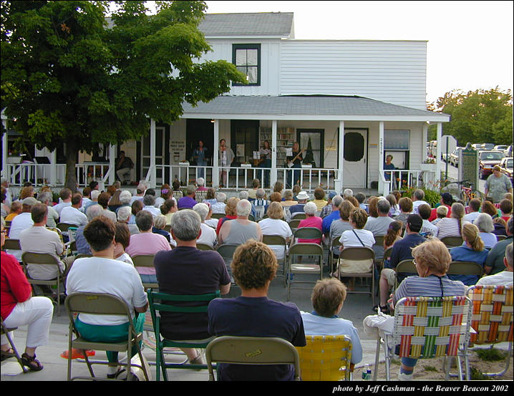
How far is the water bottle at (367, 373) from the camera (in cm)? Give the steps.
Endpoints: (367, 365), (366, 380)
Real size ≈ 13.3 cm
Size in the image = √((367 - 366)² + (380 - 365)²) = 15 px
Focal length ≈ 530 px
Distance from the camera = focal length × real size / size in the image = 530 × 13.3 / 15 = 469.9 cm
